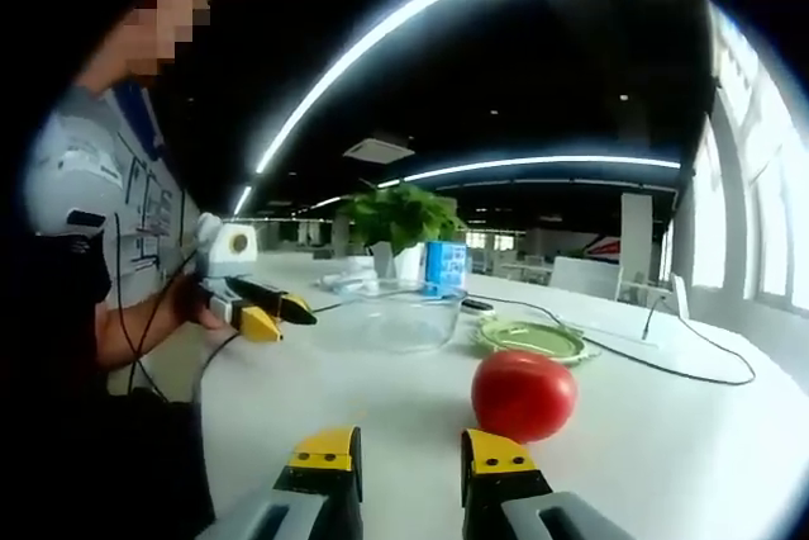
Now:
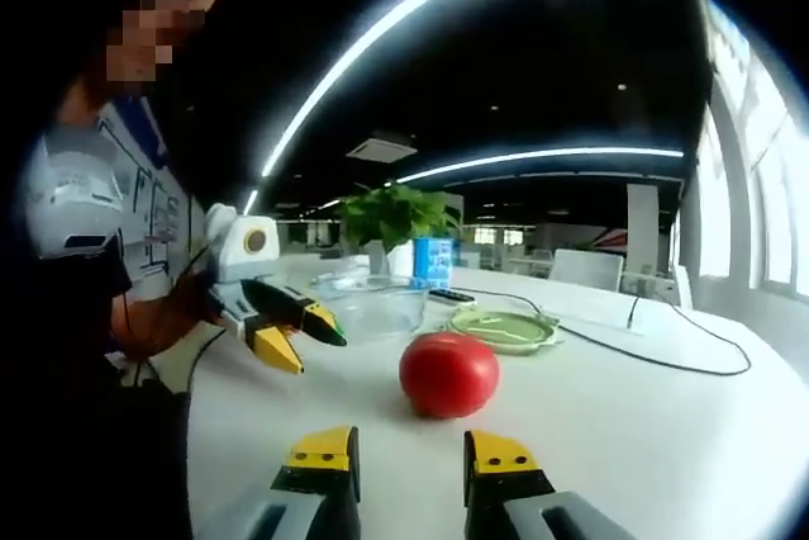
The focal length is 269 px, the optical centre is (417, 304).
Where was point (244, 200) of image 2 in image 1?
[237, 197]
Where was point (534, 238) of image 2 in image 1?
[525, 244]
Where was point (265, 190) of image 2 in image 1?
[258, 187]
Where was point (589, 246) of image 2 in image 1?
[582, 253]
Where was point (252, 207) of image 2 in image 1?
[244, 203]
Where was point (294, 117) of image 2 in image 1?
[291, 115]
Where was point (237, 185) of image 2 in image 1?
[231, 180]
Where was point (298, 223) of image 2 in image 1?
[289, 222]
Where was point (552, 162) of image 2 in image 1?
[549, 169]
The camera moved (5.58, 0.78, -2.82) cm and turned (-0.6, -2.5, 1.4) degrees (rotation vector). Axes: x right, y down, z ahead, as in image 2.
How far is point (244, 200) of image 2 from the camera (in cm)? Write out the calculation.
Match in image 1: (237, 197)
Lens distortion: too large to triangulate
Depth ≈ 502.6 cm
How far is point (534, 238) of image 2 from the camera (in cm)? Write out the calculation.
Match in image 1: (525, 244)
Lens distortion: too large to triangulate
Depth ≈ 537.4 cm
